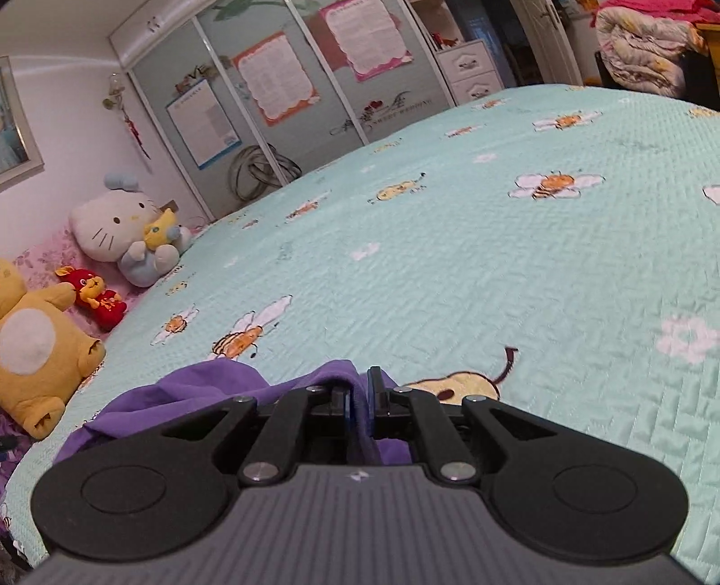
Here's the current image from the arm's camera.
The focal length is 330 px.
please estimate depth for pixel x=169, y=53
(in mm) 1742 mm
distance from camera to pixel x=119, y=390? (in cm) 54.7 cm
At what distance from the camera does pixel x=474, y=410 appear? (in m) 0.083 m
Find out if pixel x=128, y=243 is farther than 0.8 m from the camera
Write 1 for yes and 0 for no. 1
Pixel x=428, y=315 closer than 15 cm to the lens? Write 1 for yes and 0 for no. 0
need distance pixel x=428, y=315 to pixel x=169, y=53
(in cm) 278.0 cm
